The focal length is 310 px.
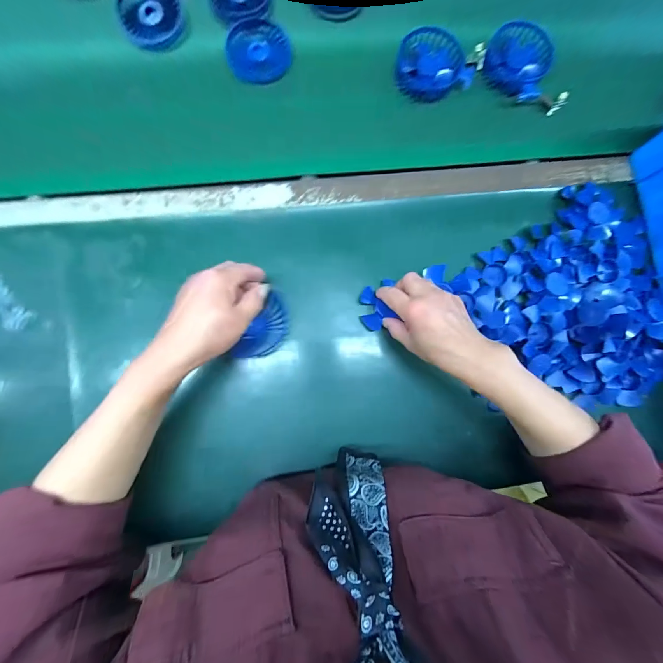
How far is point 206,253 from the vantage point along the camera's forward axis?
403 millimetres

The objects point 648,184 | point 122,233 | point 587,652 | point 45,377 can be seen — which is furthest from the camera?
point 45,377

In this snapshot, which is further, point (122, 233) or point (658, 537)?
point (122, 233)

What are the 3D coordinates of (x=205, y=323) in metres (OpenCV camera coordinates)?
(-0.112, -0.007, 0.275)

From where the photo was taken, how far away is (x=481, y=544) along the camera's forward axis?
0.227 metres

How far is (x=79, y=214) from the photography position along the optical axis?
1.258 ft

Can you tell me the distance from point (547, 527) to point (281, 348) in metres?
0.327

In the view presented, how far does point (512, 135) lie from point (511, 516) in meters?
0.544

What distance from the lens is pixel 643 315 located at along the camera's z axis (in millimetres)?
403

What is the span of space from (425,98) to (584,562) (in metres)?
0.539

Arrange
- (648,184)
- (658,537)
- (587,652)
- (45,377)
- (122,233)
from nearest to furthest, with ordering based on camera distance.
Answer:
(587,652)
(658,537)
(122,233)
(648,184)
(45,377)

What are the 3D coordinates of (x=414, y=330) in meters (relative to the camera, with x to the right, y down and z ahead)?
(0.087, -0.001, 0.327)

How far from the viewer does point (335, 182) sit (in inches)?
16.81

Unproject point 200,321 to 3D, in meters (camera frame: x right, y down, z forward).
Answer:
(-0.116, -0.008, 0.273)

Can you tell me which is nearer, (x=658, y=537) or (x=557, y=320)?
(x=658, y=537)

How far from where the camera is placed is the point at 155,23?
422 mm

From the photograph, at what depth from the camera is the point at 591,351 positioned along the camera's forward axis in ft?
1.315

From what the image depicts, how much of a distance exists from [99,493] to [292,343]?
252 mm

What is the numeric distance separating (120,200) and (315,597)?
0.478 meters

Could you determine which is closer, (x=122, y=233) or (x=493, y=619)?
(x=493, y=619)

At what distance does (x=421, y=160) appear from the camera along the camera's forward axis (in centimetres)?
53.8

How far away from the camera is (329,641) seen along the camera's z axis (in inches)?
7.82

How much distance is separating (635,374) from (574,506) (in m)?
0.236
